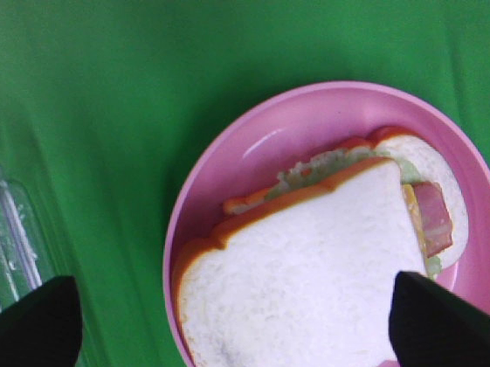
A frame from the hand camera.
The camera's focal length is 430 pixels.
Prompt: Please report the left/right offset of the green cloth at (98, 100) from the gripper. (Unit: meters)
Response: 0.073 left

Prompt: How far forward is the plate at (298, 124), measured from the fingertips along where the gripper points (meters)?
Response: 0.147

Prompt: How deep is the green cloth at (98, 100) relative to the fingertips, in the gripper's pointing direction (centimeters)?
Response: 14.0

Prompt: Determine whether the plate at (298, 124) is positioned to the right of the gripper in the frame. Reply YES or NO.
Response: YES

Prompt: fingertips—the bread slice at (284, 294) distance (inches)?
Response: 4.2

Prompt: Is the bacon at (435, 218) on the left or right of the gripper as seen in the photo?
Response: right

